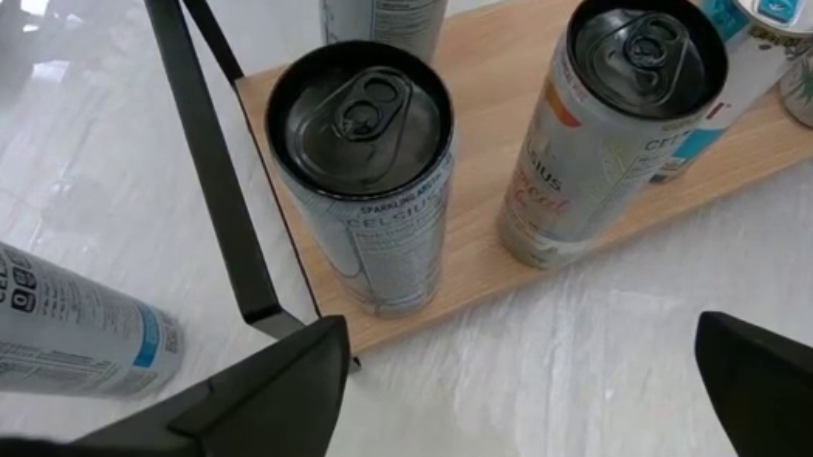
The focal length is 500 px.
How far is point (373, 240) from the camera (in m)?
0.17
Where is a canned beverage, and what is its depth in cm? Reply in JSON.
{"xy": [637, 73], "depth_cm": 16.5}
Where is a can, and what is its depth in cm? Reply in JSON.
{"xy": [76, 340], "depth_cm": 21.5}
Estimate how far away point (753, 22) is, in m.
0.20
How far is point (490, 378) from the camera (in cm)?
32.2
